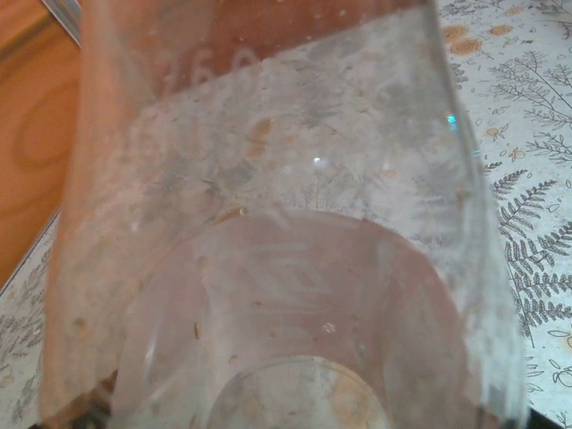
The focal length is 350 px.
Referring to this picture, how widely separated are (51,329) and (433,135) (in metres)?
0.474

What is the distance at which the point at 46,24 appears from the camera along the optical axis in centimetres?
59.2

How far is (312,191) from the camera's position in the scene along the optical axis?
0.415 metres

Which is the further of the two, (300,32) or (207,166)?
(300,32)

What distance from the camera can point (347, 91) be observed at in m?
0.527

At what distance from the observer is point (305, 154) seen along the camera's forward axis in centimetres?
45.9

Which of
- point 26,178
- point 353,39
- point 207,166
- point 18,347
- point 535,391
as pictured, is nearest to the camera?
point 535,391

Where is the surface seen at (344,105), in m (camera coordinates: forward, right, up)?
(0.510, 0.085, 0.159)

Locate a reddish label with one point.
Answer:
(295, 222)

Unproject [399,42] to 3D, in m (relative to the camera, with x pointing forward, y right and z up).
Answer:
(0.578, 0.189, 0.286)

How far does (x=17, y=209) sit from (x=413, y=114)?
58.4 cm

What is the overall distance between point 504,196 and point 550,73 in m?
0.143

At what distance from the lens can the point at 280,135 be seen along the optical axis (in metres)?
0.489

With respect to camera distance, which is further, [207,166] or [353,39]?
[353,39]

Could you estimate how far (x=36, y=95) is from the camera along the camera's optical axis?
1.844 ft

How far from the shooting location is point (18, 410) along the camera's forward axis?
0.970ft

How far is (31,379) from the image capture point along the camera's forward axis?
0.314 m

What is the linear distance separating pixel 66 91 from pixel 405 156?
584mm
